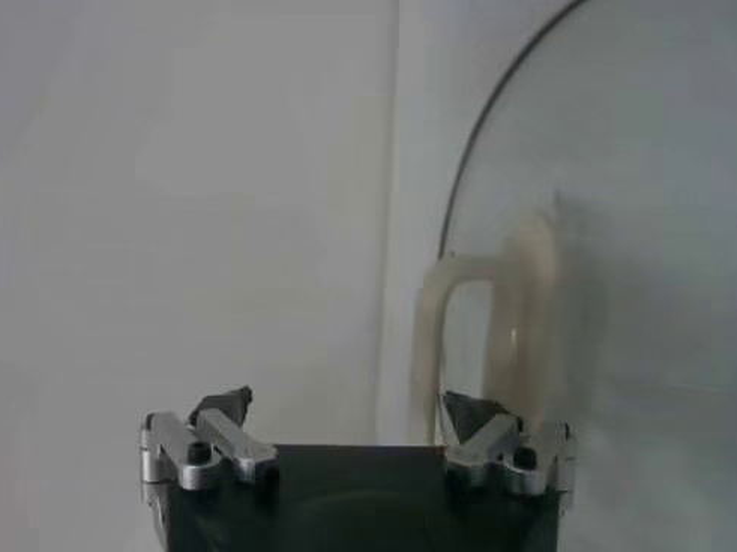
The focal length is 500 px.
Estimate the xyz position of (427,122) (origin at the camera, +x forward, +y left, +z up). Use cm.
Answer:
(35.8, -4.1, 11.0)

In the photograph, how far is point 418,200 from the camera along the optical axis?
380mm

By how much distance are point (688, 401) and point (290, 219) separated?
350 mm

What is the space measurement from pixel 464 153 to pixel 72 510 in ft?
1.629

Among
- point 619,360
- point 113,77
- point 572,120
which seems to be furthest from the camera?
point 113,77

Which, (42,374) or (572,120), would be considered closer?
(572,120)

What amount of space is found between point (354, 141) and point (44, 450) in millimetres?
416

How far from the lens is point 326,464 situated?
16.1 cm

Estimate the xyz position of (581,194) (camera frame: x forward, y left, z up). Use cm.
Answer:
(20.2, -8.4, 3.2)

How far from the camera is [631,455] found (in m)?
0.178

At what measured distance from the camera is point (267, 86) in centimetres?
42.1

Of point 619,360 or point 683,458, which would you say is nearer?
point 683,458

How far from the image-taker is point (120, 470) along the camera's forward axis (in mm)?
468

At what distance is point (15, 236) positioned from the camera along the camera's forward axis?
402 mm

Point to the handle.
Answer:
(508, 323)

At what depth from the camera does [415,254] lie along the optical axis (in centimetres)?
38.4

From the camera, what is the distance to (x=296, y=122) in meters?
0.432

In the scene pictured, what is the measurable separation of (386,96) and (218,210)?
182 millimetres
